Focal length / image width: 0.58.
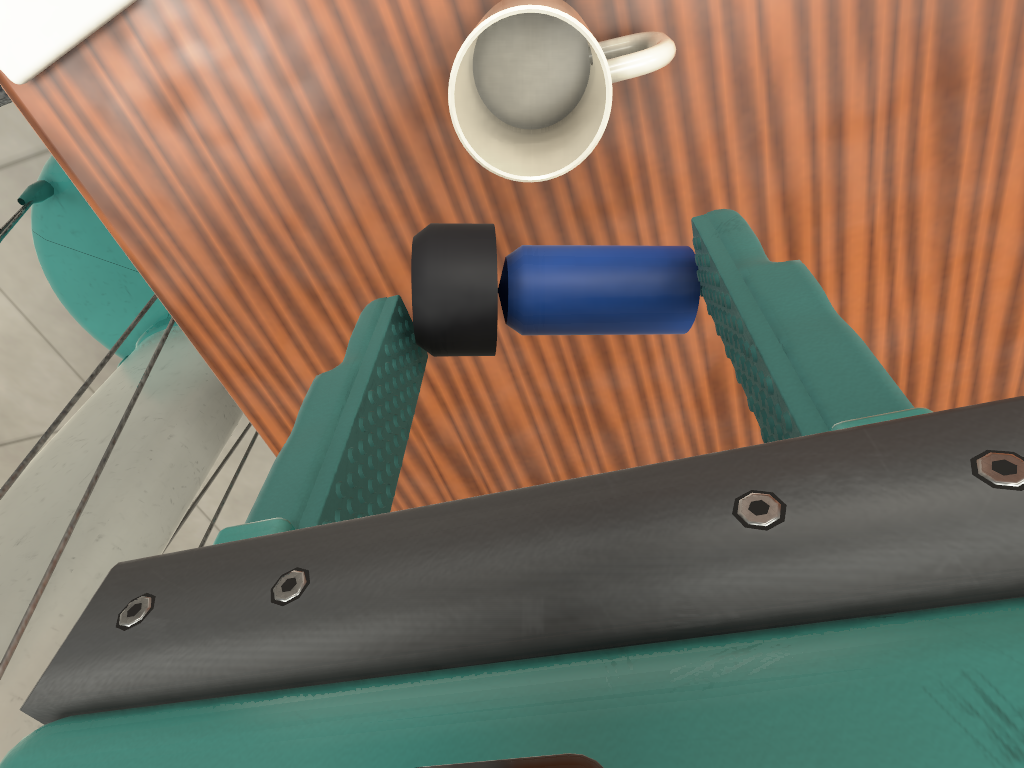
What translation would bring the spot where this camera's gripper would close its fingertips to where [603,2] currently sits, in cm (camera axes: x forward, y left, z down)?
(19.4, -4.3, -19.4)

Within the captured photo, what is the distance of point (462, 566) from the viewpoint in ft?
0.21

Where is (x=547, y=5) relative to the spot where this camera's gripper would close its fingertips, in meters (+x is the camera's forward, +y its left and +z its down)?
(0.126, -0.007, -0.150)

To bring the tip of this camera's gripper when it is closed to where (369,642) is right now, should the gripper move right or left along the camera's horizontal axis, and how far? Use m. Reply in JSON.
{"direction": "left", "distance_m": 0.023}

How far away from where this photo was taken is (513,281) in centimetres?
14.1

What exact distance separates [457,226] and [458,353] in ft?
0.10

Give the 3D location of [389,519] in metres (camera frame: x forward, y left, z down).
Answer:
(0.071, 0.014, 0.016)

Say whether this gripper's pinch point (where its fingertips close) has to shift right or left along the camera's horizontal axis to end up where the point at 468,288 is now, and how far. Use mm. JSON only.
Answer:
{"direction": "left", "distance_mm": 19}

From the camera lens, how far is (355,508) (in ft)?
0.35

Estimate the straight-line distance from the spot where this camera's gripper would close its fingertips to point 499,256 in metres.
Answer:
0.30

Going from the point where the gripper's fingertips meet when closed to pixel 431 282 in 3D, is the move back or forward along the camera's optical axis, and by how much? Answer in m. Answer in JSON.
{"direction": "back", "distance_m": 0.018}

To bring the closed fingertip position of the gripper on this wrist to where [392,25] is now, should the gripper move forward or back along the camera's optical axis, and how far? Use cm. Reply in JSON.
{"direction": "forward", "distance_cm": 20.5}

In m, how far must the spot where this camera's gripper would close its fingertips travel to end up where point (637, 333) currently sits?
0.02

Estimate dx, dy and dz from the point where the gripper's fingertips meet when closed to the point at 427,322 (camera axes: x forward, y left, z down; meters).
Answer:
(-0.015, 0.028, 0.009)

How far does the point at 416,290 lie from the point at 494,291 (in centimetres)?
1.7

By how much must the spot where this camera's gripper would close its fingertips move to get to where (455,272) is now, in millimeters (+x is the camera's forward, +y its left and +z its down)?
(-18, 21, -2)

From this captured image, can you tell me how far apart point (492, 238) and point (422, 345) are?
30 millimetres

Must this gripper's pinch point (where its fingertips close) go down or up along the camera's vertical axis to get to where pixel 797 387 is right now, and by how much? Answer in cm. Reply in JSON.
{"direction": "down", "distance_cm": 2.3}

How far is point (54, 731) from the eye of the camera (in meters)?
0.06

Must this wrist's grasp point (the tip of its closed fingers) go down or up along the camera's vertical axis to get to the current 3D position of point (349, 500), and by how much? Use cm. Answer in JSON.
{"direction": "down", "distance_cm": 4.3}
